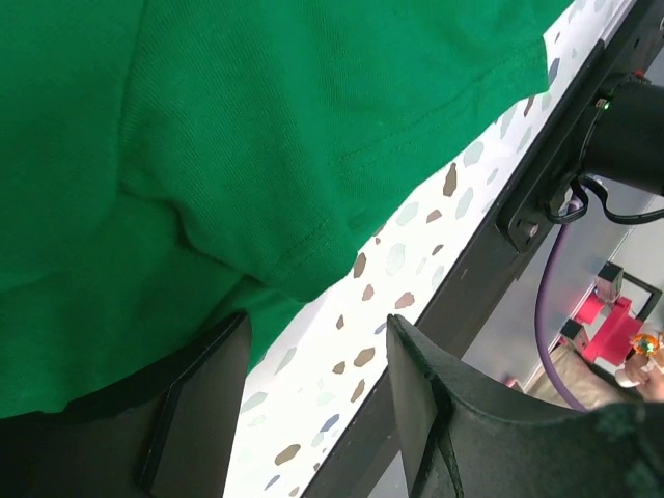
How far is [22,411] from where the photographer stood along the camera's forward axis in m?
0.108

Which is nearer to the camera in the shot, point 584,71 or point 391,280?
point 391,280

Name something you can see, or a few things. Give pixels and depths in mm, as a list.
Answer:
- green cloth [208, 125]: 92 mm
- black rail [536, 171]: 263 mm

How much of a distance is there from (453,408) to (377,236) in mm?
125

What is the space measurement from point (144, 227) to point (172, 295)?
2.6cm

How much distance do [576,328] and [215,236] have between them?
0.695 metres

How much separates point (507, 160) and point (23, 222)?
0.241 meters

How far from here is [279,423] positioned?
20.9 centimetres

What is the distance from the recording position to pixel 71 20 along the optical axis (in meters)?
0.066

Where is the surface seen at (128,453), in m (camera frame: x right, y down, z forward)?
(-0.032, 0.031, 0.061)

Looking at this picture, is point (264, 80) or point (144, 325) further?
point (144, 325)

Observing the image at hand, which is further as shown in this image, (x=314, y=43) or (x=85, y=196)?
(x=314, y=43)

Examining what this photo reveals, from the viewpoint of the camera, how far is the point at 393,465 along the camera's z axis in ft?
1.206

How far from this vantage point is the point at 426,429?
84mm

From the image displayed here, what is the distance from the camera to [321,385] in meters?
0.219

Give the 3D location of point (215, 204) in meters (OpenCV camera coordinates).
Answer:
(-0.032, -0.012, 0.103)

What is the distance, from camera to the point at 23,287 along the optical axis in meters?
0.093

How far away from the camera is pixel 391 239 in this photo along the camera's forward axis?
198mm
